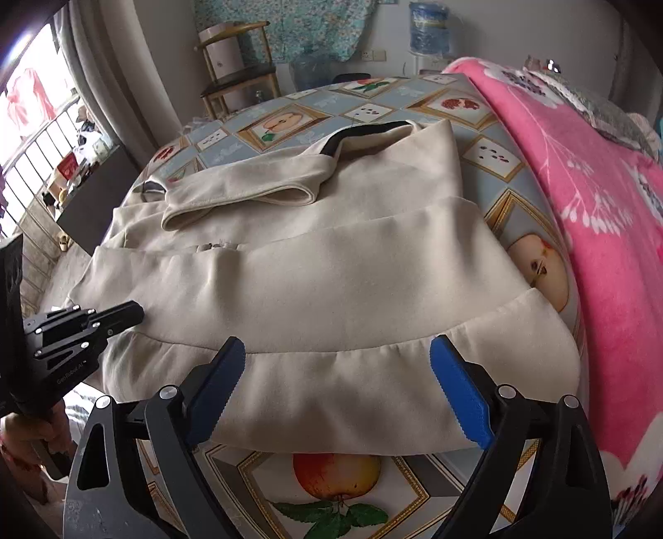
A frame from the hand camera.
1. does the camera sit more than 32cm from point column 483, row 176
No.
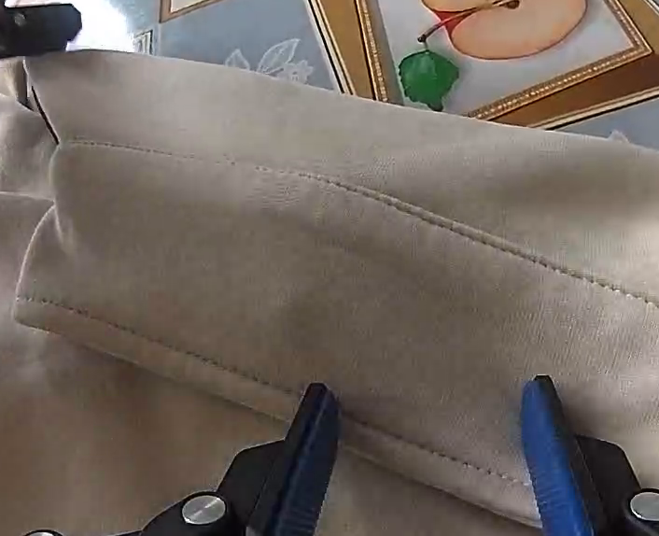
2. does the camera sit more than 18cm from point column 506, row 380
No.
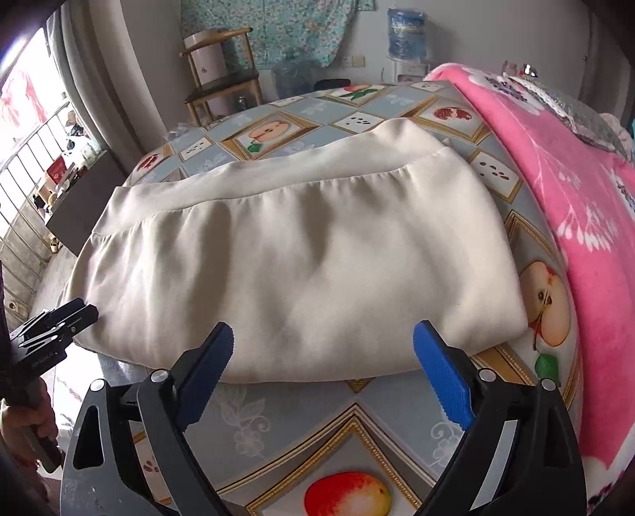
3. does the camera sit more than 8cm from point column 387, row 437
Yes.
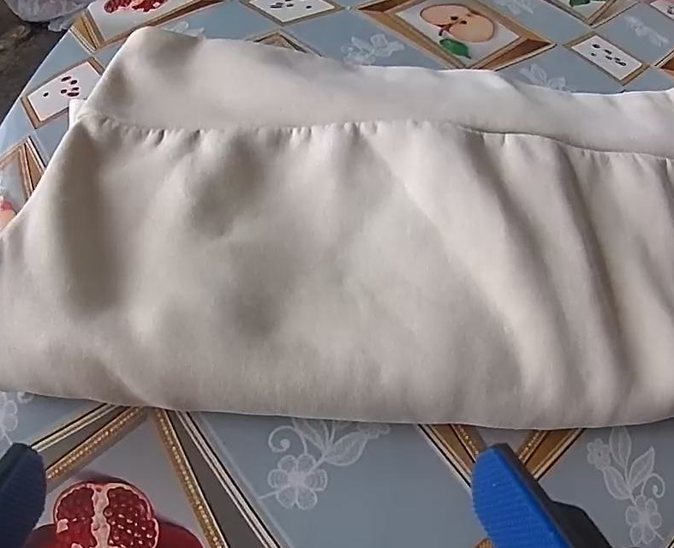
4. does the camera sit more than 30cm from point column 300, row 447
No.
